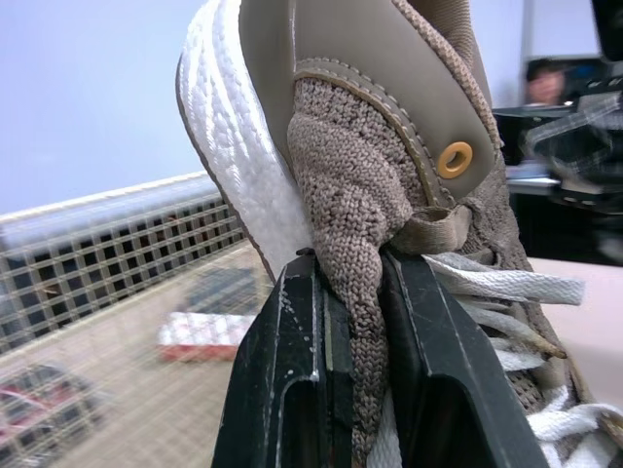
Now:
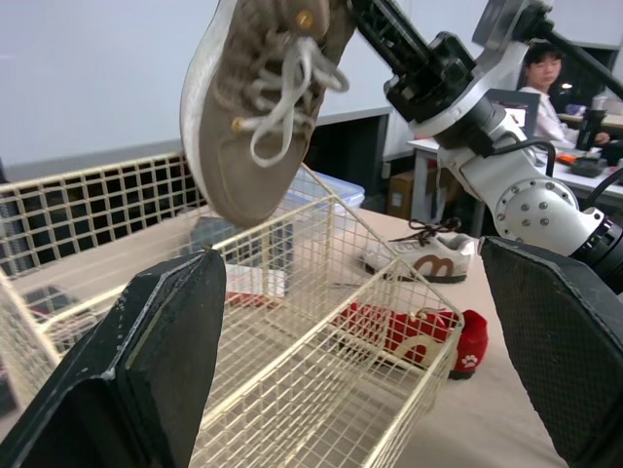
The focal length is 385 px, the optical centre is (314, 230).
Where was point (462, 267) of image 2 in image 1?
hidden
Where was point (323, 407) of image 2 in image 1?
out of view
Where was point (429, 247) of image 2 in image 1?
hidden
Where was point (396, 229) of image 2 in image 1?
hidden
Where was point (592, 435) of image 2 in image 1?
on the gripper
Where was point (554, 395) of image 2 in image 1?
on the gripper
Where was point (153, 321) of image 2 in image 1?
on the gripper
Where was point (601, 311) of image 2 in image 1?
on the gripper
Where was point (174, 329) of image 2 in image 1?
on the gripper
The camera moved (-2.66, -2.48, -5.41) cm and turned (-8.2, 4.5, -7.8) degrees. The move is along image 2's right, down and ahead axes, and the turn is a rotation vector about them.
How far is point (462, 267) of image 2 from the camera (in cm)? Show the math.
Same point in image 1: hidden, so can't triangulate
Depth by eye ≈ 55.1 cm
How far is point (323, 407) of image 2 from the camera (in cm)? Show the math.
Same point in image 1: out of view, so can't triangulate
Depth by eye ≈ 34.7 cm
